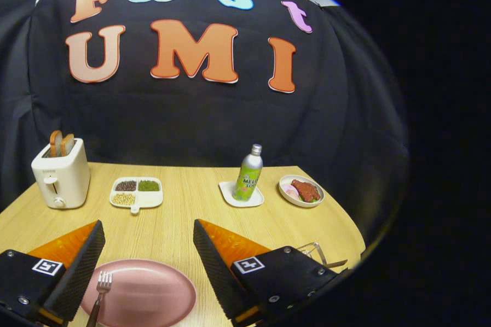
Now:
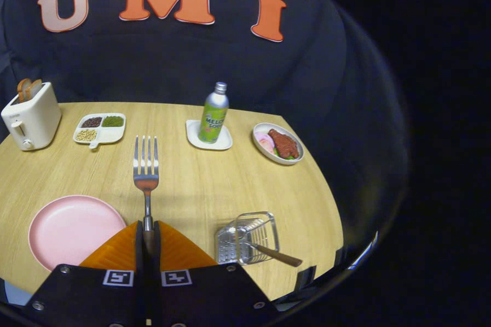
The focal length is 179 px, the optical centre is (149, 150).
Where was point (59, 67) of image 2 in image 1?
[83, 122]
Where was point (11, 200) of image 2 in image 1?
hidden
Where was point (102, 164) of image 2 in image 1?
[146, 227]
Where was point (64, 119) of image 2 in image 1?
[93, 180]
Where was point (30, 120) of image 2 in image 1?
[65, 177]
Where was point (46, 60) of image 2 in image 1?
[70, 112]
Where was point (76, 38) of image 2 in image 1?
[105, 92]
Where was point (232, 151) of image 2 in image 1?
[265, 205]
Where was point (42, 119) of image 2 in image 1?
[77, 178]
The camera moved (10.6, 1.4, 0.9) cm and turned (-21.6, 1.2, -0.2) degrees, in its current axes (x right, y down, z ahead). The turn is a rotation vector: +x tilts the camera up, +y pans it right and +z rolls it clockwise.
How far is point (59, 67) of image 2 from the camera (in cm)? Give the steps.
In image 1: (83, 122)
Lens distortion: too large to triangulate
Depth ~ 69.0 cm
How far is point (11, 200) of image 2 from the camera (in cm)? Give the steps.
In image 1: hidden, so can't triangulate
Depth ~ 34.9 cm
